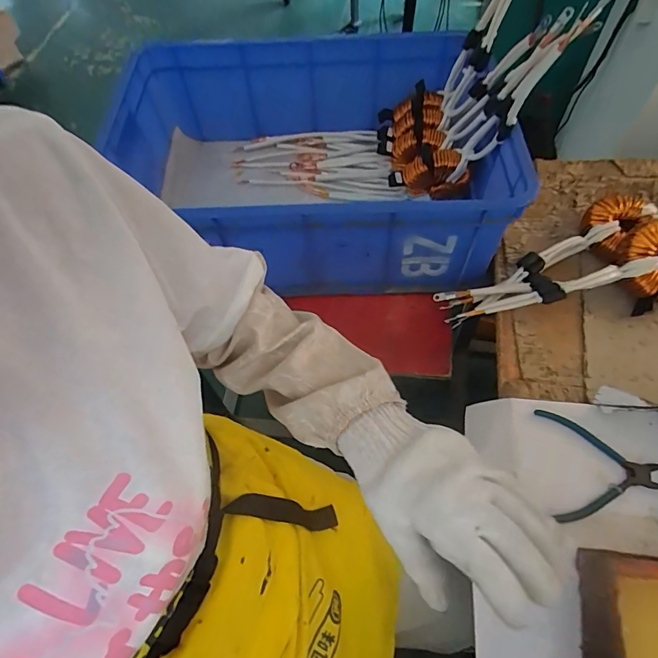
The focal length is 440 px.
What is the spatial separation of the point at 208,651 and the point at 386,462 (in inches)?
9.18

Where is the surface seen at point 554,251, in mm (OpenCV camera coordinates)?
(348, -120, 666)

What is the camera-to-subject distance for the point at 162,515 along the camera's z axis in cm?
23.4

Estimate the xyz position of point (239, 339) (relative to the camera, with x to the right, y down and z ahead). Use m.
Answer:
(-0.080, 0.010, 0.390)

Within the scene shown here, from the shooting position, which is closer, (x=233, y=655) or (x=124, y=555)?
(x=124, y=555)

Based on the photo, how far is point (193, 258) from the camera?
0.287 m

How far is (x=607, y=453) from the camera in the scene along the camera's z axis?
1.641ft

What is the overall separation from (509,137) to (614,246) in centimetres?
23.1

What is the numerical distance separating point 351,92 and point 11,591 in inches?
35.94

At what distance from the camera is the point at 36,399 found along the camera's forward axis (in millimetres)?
188

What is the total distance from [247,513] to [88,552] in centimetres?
20.2

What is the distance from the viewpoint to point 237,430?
0.510 m

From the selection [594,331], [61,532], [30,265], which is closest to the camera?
[30,265]

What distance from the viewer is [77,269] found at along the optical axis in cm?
20.2

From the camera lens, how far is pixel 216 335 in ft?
1.259

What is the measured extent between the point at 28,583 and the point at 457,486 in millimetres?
241

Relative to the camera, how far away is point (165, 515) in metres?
0.235

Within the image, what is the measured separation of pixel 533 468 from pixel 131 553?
0.431 m

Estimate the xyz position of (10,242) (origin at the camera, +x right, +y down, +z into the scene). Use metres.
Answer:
(-0.131, -0.036, 0.183)

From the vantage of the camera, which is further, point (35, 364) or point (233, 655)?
point (233, 655)

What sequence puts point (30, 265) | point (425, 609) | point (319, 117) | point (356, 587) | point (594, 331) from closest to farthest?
point (30, 265)
point (356, 587)
point (425, 609)
point (594, 331)
point (319, 117)

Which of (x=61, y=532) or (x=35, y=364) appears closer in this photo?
(x=35, y=364)

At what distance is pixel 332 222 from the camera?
59.1 cm
